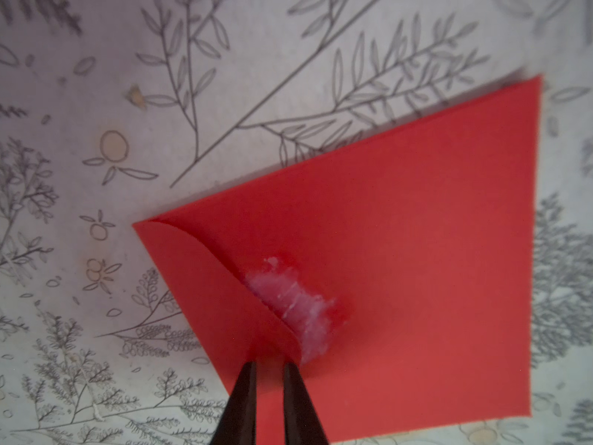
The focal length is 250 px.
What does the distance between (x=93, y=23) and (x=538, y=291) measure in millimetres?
137

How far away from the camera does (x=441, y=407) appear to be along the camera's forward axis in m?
0.097

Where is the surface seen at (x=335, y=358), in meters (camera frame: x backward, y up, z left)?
(-0.089, -0.045, -0.013)

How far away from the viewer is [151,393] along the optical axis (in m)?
0.097

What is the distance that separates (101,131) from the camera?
63 millimetres

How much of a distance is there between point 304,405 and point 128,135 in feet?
0.279

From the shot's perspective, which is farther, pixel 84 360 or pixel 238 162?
pixel 84 360

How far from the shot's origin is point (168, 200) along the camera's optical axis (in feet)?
0.228

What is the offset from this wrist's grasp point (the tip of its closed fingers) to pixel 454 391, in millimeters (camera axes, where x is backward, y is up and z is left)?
(-1, -4, -65)

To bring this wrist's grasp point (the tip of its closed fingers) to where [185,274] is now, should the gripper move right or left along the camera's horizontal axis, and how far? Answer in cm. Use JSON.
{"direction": "left", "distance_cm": 2.8}

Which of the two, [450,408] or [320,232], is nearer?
[320,232]

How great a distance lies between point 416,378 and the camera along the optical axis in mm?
92

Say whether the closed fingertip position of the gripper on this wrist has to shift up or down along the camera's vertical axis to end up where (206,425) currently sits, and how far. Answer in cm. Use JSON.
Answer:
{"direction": "down", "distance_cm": 2.9}

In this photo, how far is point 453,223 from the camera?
0.238ft

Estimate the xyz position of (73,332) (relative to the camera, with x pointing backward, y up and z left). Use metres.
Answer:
(-0.087, -0.039, 0.085)

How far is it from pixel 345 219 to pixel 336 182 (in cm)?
1.0

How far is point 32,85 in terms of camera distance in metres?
0.059

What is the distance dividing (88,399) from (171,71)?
0.426ft

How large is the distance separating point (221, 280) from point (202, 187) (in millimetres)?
29

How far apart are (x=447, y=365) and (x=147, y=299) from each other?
107mm

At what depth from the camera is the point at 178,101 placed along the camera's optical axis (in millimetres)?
61

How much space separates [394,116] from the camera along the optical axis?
0.207 feet

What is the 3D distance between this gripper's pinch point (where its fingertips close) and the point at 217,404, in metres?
0.030

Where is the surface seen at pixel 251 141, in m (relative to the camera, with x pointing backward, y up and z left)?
(-0.065, 0.020, 0.012)
